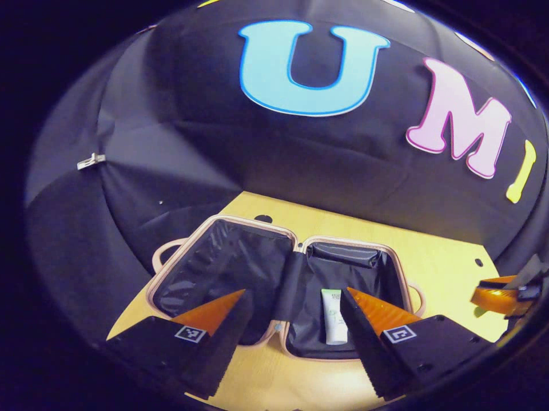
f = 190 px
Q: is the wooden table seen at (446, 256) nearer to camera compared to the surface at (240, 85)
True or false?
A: false
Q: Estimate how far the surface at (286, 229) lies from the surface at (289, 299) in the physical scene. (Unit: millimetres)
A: about 197 mm
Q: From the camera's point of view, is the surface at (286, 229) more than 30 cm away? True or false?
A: true
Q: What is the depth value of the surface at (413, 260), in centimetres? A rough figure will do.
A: about 40 cm
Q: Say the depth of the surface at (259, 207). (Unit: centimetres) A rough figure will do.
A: about 62 cm
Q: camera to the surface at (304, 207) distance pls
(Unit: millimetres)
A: about 629 mm
